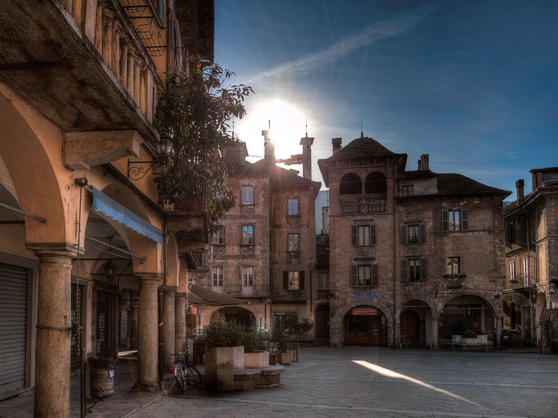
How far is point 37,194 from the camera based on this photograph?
629 cm

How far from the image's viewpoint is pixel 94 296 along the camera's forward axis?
16614mm

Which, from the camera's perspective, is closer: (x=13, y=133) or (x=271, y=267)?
(x=13, y=133)

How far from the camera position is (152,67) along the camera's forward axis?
28.0 ft

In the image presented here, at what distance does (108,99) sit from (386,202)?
33412 mm

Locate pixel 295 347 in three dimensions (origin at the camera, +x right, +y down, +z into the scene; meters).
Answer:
(0.90, 7.51, 29.49)

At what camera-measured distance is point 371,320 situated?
126 feet

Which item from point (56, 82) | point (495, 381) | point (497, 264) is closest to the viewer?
point (56, 82)

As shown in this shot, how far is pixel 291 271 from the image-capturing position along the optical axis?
38836 millimetres

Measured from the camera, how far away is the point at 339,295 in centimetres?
3705

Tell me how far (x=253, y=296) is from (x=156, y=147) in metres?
28.8

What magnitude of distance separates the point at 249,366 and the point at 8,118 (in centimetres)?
915

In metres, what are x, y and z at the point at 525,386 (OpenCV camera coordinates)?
(6.52, 4.72, 14.56)

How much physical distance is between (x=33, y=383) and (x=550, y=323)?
28.8m

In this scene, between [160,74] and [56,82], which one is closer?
[56,82]

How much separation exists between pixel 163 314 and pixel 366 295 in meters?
25.0

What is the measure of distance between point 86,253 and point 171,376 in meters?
4.15

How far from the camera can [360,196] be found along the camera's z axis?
40.5m

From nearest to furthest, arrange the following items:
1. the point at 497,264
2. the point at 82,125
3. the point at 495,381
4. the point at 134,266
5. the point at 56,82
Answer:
the point at 56,82 → the point at 82,125 → the point at 134,266 → the point at 495,381 → the point at 497,264

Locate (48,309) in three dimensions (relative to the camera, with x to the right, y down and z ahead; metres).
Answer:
(-2.68, 1.16, 6.27)

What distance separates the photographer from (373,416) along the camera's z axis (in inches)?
384

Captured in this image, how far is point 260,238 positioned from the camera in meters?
38.2

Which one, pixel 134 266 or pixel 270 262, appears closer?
pixel 134 266
